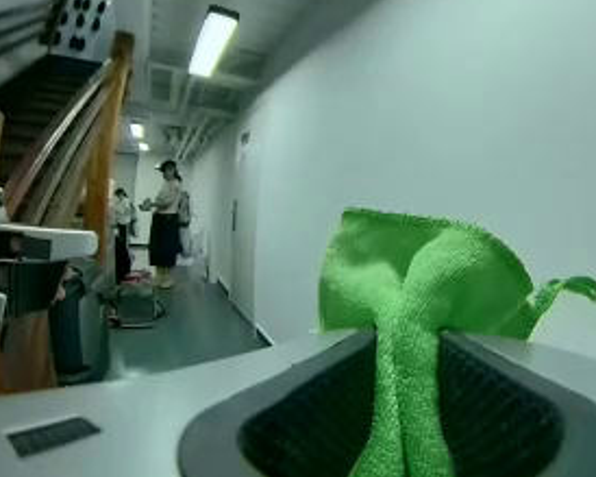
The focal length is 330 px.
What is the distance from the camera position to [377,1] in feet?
4.27

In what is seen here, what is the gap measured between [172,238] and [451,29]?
3.99 m

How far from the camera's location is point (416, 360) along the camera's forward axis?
4.06 inches

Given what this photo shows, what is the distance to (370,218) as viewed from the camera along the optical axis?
0.13 meters

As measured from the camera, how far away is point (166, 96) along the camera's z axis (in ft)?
13.14

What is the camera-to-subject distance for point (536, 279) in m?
0.67

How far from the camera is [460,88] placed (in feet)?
2.85

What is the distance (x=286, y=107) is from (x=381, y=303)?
245.4 cm

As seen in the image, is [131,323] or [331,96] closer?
[331,96]

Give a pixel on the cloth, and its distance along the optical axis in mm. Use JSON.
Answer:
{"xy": [396, 460], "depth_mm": 97}

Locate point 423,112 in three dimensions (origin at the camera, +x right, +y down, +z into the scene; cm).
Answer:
(42.4, -44.3, 103.3)

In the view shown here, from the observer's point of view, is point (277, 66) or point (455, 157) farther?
point (277, 66)

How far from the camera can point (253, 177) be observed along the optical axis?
3054 millimetres

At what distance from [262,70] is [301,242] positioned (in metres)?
1.98

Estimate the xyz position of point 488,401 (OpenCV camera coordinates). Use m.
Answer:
(0.046, 0.046, 0.074)

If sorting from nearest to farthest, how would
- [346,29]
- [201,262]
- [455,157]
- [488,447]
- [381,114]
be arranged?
[488,447] → [455,157] → [381,114] → [346,29] → [201,262]

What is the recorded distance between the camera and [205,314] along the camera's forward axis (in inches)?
135.36

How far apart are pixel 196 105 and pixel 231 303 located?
7.918 feet
